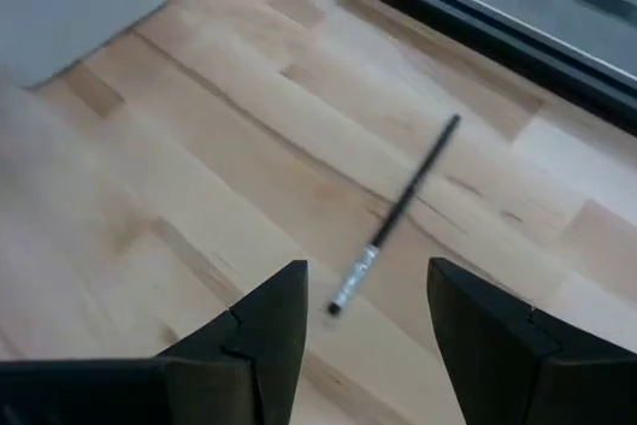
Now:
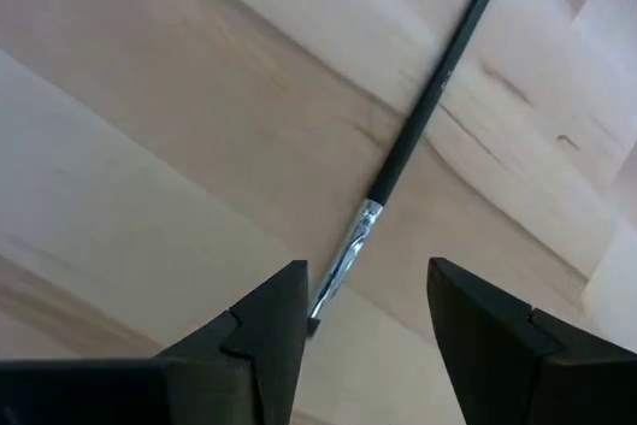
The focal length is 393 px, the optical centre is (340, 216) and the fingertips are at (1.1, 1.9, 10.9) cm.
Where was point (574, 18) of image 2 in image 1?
[513, 147]
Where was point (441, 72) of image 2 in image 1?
[418, 179]
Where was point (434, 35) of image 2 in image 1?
[411, 160]
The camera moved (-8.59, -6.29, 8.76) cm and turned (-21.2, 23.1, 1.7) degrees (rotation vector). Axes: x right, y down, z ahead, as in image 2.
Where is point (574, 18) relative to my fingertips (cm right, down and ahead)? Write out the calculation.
In image 1: (513, 147)
Lens distortion: small
Without the rotation = (513, 147) rotated by (21.2, -23.1, -1.7) degrees = (350, -11)
Disparity in x = 350 - 574 = -224 px
Pixels from centre = 350 - 340 = 10 px
Depth = (focal length * move right - pixels from centre * move ahead) / disparity = (393 * (-8.59) - 10 * 8.76) / (-224) = (-3375.87 - 87.6) / (-224) = -3463.47 / (-224) = 15.5 cm
Right of the camera: about 9.4 cm
Down from the camera: about -7.9 cm
From the fingertips = (right, down, depth) - fingertips = (9.4, -7.9, 15.5) - (1.1, 1.9, 10.9) = (8.3, -9.8, 4.6) cm
Between the fingers? no
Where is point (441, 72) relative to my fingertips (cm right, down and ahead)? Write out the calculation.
In image 1: (418, 179)
Lens distortion: small
Without the rotation = (418, 179) rotated by (21.2, -23.1, -1.7) degrees = (251, 17)
Disparity in x = 251 - 441 = -190 px
Pixels from centre = 251 - 340 = -89 px
Depth = (focal length * move right - pixels from centre * move ahead) / disparity = (393 * (-8.59) - (-89) * 8.76) / (-190) = (-3375.87 - (-779.64)) / (-190) = -2596.23 / (-190) = 13.7 cm
Right of the camera = (x - centre x) * depth / focal length = (441 - 340) * 13.7 / 393 = 3.5 cm
Down from the camera = (y - centre y) * depth / focal length = (72 - 216) * 13.7 / 393 = -5.0 cm
From the fingertips = (right, down, depth) - fingertips = (3.5, -5.0, 13.7) - (1.1, 1.9, 10.9) = (2.4, -6.9, 2.8) cm
Between the fingers? no
